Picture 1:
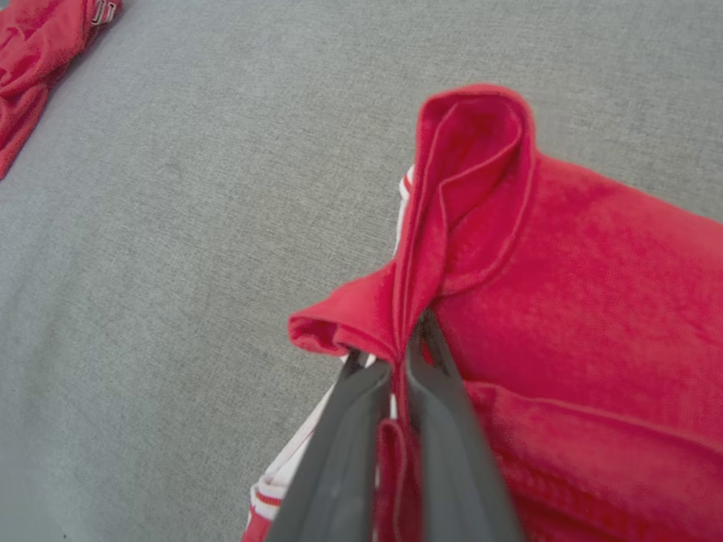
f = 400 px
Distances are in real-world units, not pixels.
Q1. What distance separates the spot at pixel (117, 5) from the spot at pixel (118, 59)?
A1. The distance of the spot at pixel (117, 5) from the spot at pixel (118, 59) is about 7.8 centimeters.

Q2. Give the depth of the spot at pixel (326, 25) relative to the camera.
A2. The distance between the lens and the spot at pixel (326, 25) is 25.5 centimeters.

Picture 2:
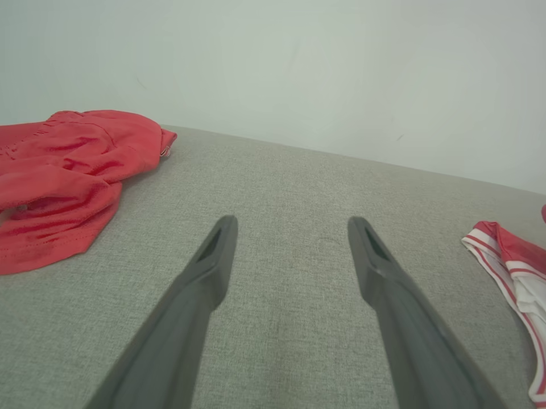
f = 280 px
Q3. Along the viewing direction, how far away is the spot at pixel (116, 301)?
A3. Seen from the camera, the spot at pixel (116, 301) lies at a depth of 18.1 centimeters.

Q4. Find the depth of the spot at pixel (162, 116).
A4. In camera coordinates, the spot at pixel (162, 116) has a depth of 61.4 centimeters.

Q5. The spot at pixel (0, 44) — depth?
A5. The depth at the spot at pixel (0, 44) is 55.3 centimeters.

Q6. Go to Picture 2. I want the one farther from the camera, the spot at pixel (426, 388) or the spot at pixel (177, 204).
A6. Comparing how far the spot at pixel (426, 388) and the spot at pixel (177, 204) are from the camera, the farther is the spot at pixel (177, 204).

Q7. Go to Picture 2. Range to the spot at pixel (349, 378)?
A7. The spot at pixel (349, 378) lies at roughly 15.9 centimeters from the camera.

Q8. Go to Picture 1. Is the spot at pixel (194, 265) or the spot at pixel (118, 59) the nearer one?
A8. Of the spot at pixel (194, 265) and the spot at pixel (118, 59), the shallower in depth is the spot at pixel (194, 265).

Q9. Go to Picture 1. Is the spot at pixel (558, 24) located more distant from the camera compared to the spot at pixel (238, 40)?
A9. No

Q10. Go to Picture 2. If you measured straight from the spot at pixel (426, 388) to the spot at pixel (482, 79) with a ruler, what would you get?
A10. The vector from the spot at pixel (426, 388) to the spot at pixel (482, 79) has a length of 69.1 centimeters.

